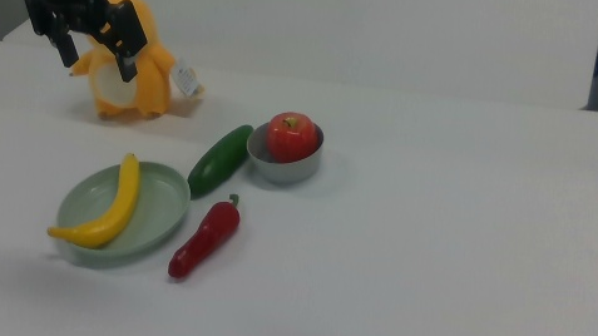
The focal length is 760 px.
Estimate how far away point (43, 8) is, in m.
0.888
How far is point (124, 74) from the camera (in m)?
0.881
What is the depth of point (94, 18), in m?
0.843
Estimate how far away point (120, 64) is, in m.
0.873
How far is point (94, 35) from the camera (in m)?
0.853
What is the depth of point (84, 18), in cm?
84.6
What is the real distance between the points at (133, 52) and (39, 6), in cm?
13.3
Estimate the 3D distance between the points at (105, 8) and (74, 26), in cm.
6.0
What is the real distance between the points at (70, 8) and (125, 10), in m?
0.070
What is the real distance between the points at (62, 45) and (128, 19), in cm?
12.5
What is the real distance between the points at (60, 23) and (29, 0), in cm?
4.9
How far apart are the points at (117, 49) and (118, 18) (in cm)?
4.8
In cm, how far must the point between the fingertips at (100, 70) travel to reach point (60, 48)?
5.5
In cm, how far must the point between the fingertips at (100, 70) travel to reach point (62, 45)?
5.5
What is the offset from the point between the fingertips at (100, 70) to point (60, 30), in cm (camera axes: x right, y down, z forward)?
-4.0, -4.5, -3.8
